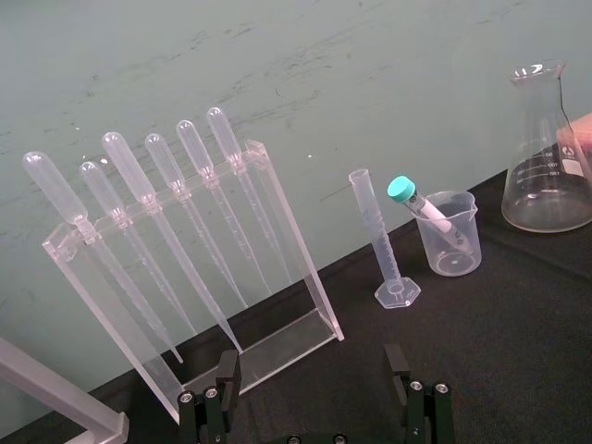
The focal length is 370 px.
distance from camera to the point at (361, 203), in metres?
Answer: 0.290 m
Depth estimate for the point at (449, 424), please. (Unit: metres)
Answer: 0.121 m
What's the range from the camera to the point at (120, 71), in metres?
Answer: 0.508 m
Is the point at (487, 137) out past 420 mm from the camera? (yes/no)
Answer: yes
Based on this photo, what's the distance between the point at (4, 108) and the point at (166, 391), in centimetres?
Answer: 45.0 cm
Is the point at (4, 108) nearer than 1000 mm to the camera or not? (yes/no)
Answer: yes
